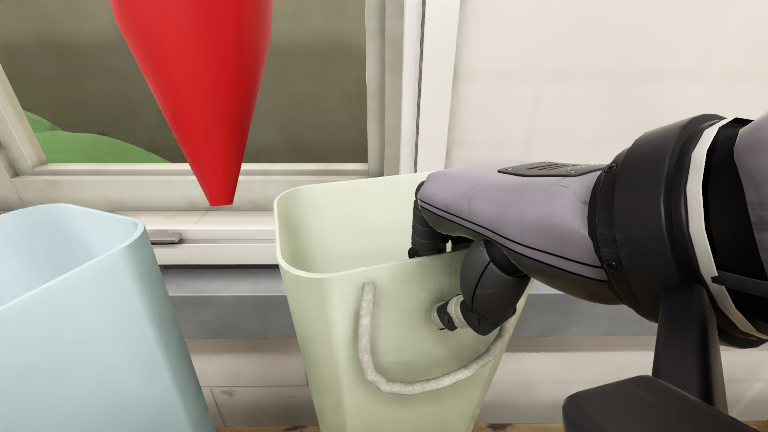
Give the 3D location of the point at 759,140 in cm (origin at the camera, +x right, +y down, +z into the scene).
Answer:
(7.5, -1.5, 6.5)

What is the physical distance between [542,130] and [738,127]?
1.376ft

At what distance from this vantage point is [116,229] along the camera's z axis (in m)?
0.218

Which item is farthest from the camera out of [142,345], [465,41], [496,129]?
[496,129]

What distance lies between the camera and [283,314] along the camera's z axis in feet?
1.785

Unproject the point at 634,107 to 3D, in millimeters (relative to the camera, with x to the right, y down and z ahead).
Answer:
(357, -154, 465)

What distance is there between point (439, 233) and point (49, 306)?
0.196 metres

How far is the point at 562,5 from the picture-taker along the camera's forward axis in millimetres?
407

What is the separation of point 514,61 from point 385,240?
30.5 centimetres

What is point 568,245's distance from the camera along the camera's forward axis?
0.350ft

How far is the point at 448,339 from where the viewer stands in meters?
0.249

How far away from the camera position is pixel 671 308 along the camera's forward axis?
71 millimetres

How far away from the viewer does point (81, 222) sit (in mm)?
233

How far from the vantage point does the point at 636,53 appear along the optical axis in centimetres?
43.3

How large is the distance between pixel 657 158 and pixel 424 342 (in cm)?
19.5

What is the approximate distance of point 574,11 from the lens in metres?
0.410

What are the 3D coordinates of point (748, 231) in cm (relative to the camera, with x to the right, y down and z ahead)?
(7.9, 0.3, 7.1)

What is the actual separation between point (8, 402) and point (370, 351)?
17.8 cm

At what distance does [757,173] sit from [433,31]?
40.5cm

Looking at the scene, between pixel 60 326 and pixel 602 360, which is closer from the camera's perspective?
pixel 60 326

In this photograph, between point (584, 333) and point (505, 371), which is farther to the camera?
point (505, 371)

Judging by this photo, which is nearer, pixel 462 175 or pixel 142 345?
pixel 462 175

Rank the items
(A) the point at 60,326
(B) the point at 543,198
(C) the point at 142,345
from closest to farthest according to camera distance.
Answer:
(B) the point at 543,198 → (A) the point at 60,326 → (C) the point at 142,345
